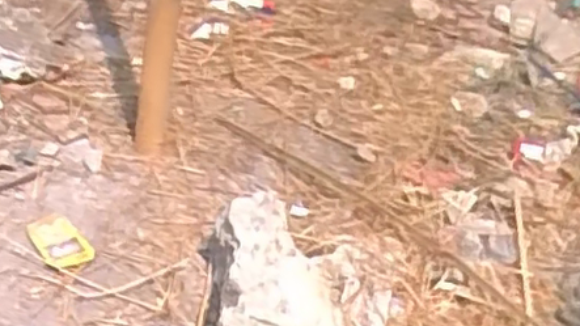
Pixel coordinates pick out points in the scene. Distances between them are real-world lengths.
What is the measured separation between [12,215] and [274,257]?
0.388 meters

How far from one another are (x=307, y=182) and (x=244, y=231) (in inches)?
10.72

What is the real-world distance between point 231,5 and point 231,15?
0.027 metres

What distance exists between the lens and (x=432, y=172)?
1.428 m

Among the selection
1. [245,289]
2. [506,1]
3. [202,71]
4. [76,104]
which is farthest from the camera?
[506,1]

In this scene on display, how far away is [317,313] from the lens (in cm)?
106.1

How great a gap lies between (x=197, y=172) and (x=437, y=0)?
33.06 inches

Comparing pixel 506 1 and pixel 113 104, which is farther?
pixel 506 1

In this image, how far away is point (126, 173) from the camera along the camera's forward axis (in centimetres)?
127.4

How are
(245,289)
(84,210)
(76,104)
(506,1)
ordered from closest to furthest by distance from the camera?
(245,289)
(84,210)
(76,104)
(506,1)

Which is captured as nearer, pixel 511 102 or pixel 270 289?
pixel 270 289

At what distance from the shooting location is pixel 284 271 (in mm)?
1093

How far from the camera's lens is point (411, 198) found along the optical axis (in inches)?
53.37

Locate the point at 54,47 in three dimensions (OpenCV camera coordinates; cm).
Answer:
(-41.5, -20.4, 144.2)

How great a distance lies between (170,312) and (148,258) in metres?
0.098

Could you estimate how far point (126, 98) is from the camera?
1.397m

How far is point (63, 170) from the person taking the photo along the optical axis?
124.2 cm

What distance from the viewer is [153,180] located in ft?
4.188

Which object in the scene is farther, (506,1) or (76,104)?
(506,1)

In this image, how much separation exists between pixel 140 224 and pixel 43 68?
354 mm

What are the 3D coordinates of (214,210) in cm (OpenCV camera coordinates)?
(-11.5, 7.1, 125.4)

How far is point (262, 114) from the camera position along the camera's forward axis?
1.487 metres

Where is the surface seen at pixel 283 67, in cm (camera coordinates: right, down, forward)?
(-1.5, -17.8, 158.3)
